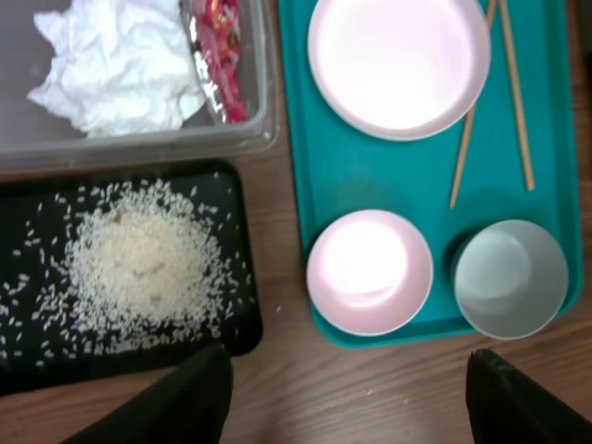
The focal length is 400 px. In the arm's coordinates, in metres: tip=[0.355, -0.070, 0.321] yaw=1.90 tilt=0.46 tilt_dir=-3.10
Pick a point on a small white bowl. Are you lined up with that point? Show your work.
Small white bowl: pixel (511, 263)
Spot straight below the gripper: (306, 250)
Gap right in the image ≈ 0.226 m
Gap up in the image ≈ -0.014 m
Image right, in the arm's axes = (cos(yaw), sin(yaw)) = (cos(1.90), sin(1.90)) = (-0.323, 0.946)
Image up, in the arm's axes = (-sin(yaw), cos(yaw)) = (-0.946, -0.323)
Move = gap right × image right + gap up × image up = 0.226 × (-0.323, 0.946) + (-0.014) × (-0.946, -0.323) = (-0.060, 0.218) m
New position = tip + move = (0.355, -0.070) + (-0.060, 0.218) = (0.295, 0.148) m
Distance to move = √((-0.060)² + 0.218²) = 0.226 m
Lined up (within 0.02 m)? 0.226 ≥ 0.02, so no
